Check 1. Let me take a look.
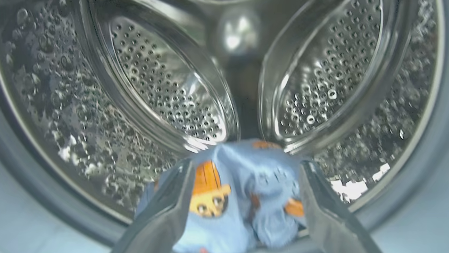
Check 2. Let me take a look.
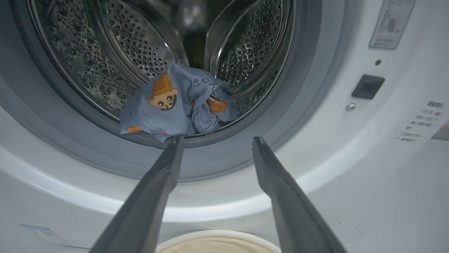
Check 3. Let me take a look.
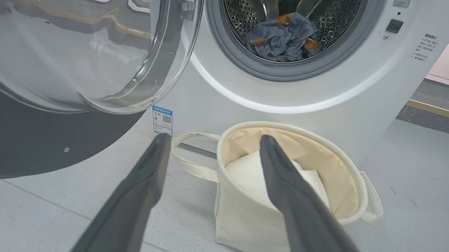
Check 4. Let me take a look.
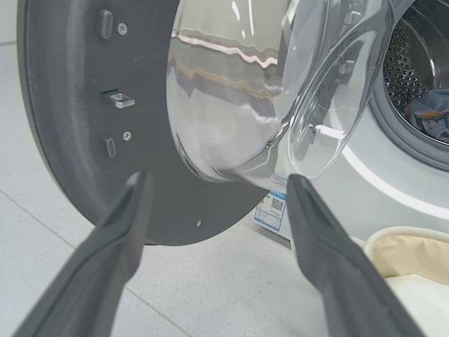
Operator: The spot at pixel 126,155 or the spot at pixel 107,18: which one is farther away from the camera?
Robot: The spot at pixel 126,155, I'd say.
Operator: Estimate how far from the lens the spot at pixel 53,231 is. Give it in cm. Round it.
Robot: About 74 centimeters.
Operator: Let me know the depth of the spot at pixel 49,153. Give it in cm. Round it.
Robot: 22 centimeters from the camera.
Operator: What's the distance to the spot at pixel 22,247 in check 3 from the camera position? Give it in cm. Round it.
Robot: I'd estimate 44 centimeters.
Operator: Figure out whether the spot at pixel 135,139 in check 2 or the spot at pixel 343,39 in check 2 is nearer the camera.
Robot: The spot at pixel 343,39 in check 2 is the nearer one.
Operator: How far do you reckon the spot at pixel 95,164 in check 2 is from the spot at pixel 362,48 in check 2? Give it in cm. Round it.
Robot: About 31 centimeters.
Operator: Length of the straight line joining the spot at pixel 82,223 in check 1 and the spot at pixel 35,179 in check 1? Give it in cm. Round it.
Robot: It's about 6 centimeters.
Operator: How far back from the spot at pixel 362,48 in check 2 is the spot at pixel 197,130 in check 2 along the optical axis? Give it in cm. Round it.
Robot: Around 14 centimeters, I think.
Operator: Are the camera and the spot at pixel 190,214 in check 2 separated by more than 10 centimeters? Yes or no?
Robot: yes
